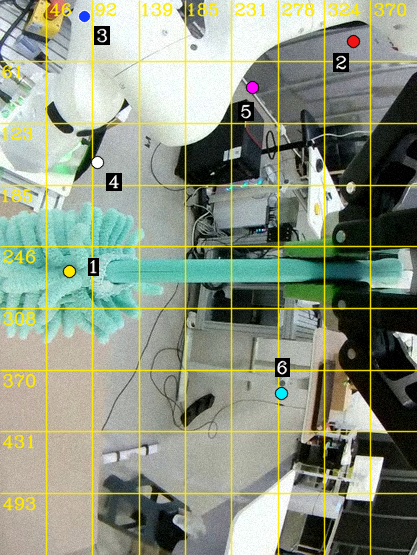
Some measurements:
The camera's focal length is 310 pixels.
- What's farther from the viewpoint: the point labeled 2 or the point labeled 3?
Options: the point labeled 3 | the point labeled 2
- the point labeled 2
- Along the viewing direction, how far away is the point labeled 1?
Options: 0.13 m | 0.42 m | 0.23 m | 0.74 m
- 0.13 m
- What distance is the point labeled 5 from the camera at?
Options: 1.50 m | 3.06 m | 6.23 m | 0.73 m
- 3.06 m
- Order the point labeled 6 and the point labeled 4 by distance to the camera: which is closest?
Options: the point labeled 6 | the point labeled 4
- the point labeled 4
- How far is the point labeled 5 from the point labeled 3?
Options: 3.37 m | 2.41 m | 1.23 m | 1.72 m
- 3.37 m
